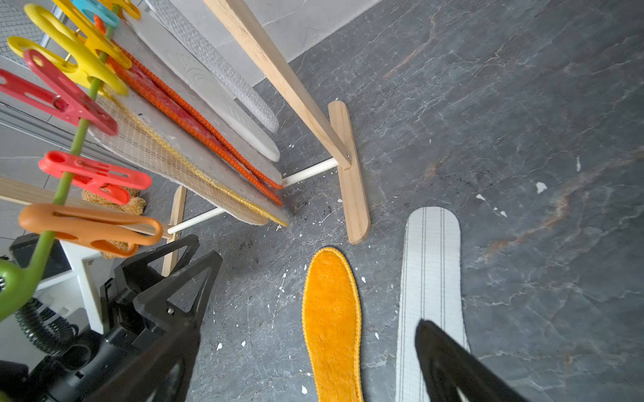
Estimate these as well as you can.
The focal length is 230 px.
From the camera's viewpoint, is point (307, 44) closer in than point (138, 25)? no
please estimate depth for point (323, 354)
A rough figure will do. 0.26m
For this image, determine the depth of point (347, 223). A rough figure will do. 0.30m
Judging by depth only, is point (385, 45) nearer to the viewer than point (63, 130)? yes
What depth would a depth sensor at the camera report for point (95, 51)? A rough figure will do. 0.17m
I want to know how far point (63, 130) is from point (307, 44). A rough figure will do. 0.74m
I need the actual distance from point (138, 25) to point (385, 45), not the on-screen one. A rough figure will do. 0.34m
